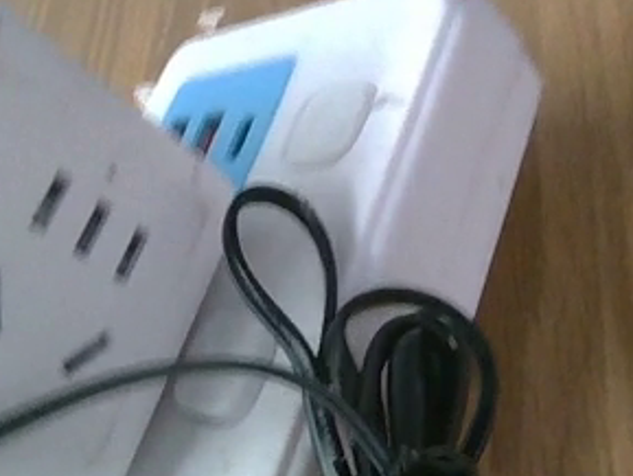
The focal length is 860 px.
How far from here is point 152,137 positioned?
12.2cm

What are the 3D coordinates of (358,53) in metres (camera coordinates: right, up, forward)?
(0.007, 0.030, 0.142)

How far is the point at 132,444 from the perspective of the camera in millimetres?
121

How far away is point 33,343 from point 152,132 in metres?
0.03

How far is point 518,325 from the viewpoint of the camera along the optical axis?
0.15 meters

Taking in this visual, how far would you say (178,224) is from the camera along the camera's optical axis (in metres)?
0.12

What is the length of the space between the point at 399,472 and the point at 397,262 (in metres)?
0.04

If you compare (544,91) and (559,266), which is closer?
(559,266)

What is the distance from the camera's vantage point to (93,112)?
11.5 centimetres

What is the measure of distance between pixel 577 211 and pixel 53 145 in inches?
3.61

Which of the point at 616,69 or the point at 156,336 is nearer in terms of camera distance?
the point at 156,336

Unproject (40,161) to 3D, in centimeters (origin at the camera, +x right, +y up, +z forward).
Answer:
(-3.4, 0.9, 11.0)

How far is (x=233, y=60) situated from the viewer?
0.17 metres

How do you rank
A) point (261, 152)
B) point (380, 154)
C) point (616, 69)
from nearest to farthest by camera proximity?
point (380, 154), point (261, 152), point (616, 69)

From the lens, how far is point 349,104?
13.6 centimetres

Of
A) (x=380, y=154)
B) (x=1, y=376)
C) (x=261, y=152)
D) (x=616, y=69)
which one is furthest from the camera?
(x=616, y=69)

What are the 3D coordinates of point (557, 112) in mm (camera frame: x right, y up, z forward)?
(48, 25, 169)

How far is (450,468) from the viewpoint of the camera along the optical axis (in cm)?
9.3

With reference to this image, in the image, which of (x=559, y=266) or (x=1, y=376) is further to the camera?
(x=559, y=266)

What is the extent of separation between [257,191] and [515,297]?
0.05m

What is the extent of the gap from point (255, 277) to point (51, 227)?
27 mm

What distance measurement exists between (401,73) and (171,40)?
129 mm

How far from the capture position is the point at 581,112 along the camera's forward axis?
16.6cm
